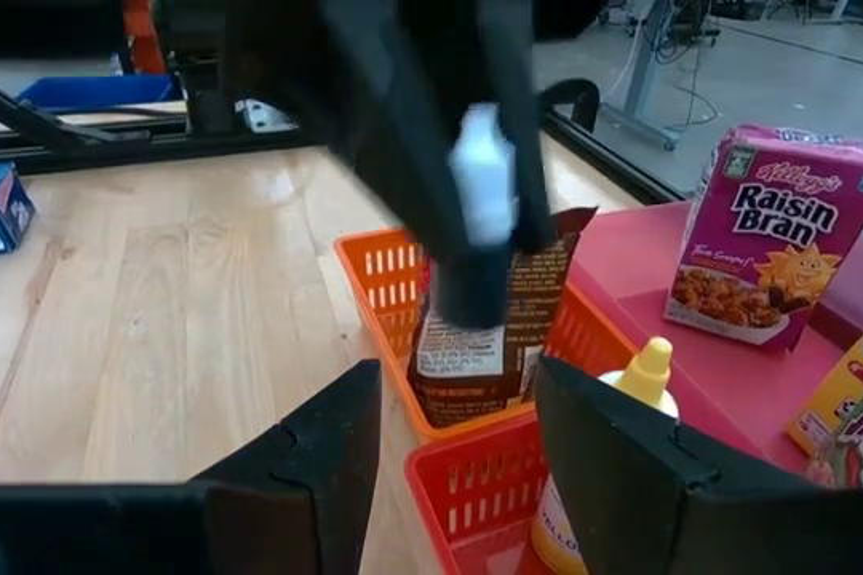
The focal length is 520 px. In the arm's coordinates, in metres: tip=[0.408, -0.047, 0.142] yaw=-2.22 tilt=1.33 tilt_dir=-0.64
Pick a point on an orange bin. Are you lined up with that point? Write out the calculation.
Orange bin: pixel (379, 288)
Spot straight below the gripper: below the image
Gap right in the image: about -0.029 m
Gap up in the image: about 0.192 m
Image right, in the arm's axes = (cos(yaw), sin(yaw)) = (cos(-2.22), sin(-2.22)) = (-0.605, -0.797)
Image up, in the arm's axes = (-sin(yaw), cos(yaw)) = (0.797, -0.605)
Move = gap right * image right + gap up * image up = -0.029 * (-0.605, -0.797) + 0.192 * (0.797, -0.605) = (0.171, -0.093) m
Target = tip + move = (0.408, -0.047) + (0.171, -0.093) = (0.579, -0.140) m
Distance to move = sqrt(0.171^2 + (-0.093)^2) = 0.195 m
Lined up (within 0.02 m)? 0.195 >= 0.02, so no
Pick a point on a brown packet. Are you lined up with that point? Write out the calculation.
Brown packet: pixel (477, 360)
Spot straight below the gripper: below the image
Gap right in the image: about 0.020 m
Gap up in the image: about 0.092 m
Image right, in the arm's axes = (cos(yaw), sin(yaw)) = (cos(-2.22), sin(-2.22)) = (-0.605, -0.797)
Image up, in the arm's axes = (-sin(yaw), cos(yaw)) = (0.797, -0.605)
Move = gap right * image right + gap up * image up = 0.020 * (-0.605, -0.797) + 0.092 * (0.797, -0.605) = (0.061, -0.072) m
Target = tip + move = (0.408, -0.047) + (0.061, -0.072) = (0.469, -0.119) m
Distance to move = sqrt(0.061^2 + (-0.072)^2) = 0.094 m
Lined up (within 0.02 m)? 0.094 >= 0.02, so no
